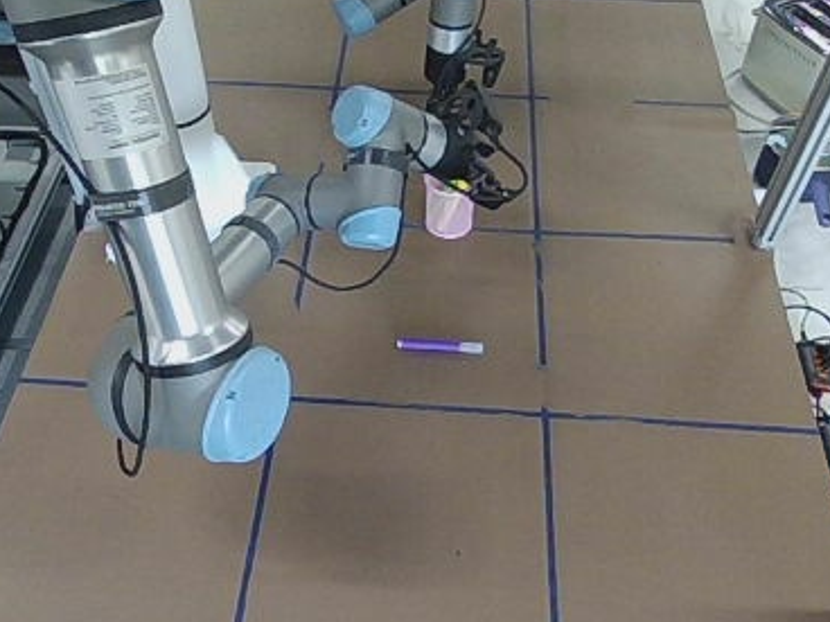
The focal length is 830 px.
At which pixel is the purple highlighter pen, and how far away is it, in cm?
(429, 345), 130.8 cm
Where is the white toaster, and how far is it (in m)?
(795, 32), 1.774 m
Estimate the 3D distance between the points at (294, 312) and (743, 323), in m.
0.728
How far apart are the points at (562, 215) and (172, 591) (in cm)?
94.2
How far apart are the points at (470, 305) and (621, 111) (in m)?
0.647
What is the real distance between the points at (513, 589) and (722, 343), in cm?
55.9
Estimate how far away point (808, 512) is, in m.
1.145
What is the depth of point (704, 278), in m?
1.409
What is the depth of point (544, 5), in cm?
191.2
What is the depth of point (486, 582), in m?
1.087
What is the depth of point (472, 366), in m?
1.298
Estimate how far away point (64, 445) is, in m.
1.210
